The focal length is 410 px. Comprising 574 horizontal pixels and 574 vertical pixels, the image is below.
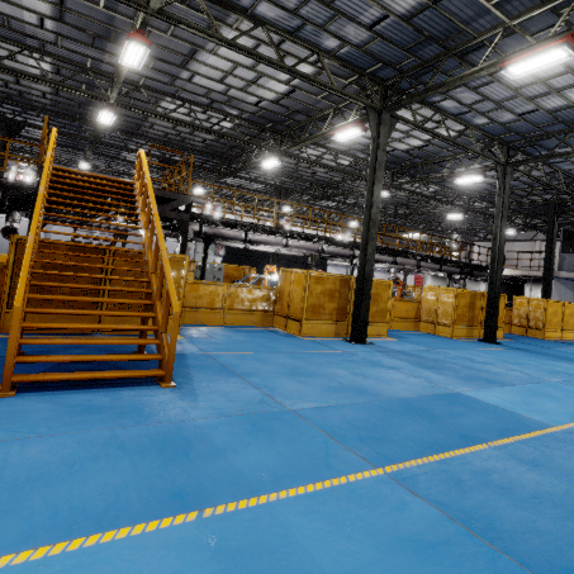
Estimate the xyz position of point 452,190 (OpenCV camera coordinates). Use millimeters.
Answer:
(11528, -6683, 26436)

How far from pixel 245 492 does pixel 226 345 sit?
724 cm

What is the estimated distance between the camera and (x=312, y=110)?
55.9 ft

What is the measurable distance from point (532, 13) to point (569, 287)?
23.6 metres

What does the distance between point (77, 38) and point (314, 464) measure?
15.9 m

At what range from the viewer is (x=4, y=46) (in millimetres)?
15568

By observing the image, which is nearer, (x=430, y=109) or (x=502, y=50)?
(x=502, y=50)

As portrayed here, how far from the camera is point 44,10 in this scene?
41.7ft

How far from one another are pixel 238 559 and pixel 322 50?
1314 cm

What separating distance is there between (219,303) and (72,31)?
33.4 feet

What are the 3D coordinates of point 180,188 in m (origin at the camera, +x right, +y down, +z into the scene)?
(-3.53, -3.41, 14.06)

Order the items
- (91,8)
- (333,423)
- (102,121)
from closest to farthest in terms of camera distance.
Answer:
(333,423) → (91,8) → (102,121)

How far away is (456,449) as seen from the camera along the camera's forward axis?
5.31m

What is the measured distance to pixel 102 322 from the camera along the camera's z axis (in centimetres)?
1110

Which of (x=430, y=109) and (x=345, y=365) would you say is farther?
(x=430, y=109)

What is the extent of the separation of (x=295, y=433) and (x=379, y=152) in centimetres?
1069

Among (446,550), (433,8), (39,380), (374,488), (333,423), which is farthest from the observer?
(433,8)

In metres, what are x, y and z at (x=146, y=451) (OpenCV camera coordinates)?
(-1.46, 1.73, 4.68)

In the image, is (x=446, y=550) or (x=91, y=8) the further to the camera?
(x=91, y=8)

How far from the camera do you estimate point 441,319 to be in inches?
723

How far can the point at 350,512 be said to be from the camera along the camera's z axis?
12.3 ft

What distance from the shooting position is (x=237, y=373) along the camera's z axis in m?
8.31

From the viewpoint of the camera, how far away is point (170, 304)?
7681 millimetres
